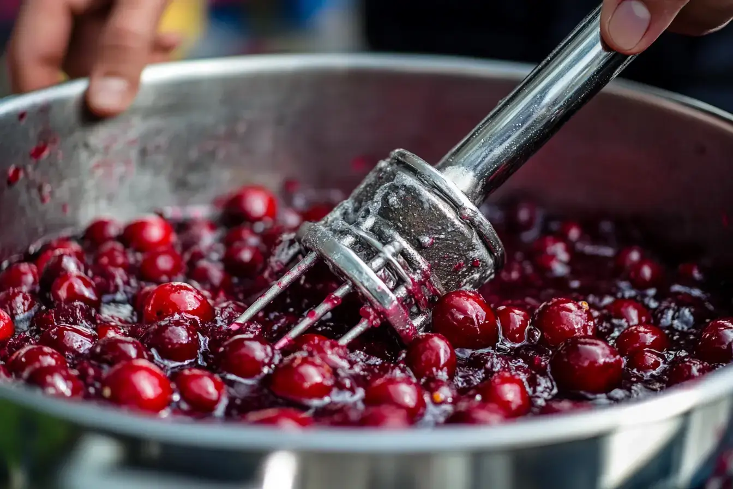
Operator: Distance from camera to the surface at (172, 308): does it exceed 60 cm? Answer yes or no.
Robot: No
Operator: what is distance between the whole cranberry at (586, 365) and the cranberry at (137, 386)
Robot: I get 10.8 cm.
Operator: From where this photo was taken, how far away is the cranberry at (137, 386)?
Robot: Depth: 27.8 cm.
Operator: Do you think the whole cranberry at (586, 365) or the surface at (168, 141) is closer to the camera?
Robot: The nearer one is the whole cranberry at (586, 365).
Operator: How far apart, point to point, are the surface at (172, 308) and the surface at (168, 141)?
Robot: ~11.2 cm
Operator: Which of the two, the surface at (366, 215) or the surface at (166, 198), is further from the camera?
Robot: The surface at (166, 198), by depth.
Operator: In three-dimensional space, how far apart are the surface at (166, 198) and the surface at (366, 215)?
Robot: My estimate is 13.0 cm.
